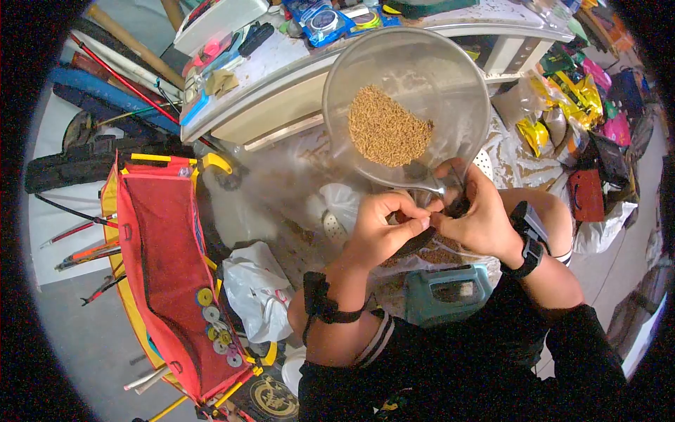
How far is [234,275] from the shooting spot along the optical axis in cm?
77.8

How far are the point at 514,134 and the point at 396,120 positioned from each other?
2.349 feet

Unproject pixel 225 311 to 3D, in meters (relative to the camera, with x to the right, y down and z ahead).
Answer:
(-0.519, 0.436, 0.709)

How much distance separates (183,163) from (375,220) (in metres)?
0.857

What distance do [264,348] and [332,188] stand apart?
0.806 m

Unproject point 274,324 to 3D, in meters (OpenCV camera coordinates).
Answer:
(-0.290, 0.457, 0.713)

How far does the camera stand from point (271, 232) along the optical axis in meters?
0.923

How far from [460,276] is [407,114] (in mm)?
592

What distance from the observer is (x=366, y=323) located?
37.7 cm

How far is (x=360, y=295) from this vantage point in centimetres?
27.6

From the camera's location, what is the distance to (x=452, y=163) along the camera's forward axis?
0.731 ft

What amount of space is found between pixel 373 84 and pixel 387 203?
159 millimetres

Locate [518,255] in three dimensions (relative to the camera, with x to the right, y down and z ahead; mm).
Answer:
(202, 58, 193)

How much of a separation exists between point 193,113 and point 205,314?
2.182 ft

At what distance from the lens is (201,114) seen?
47.6cm

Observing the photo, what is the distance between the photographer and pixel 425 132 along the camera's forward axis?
0.868ft

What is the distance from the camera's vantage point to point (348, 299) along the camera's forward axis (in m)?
0.264

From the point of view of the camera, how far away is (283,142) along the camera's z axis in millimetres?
895
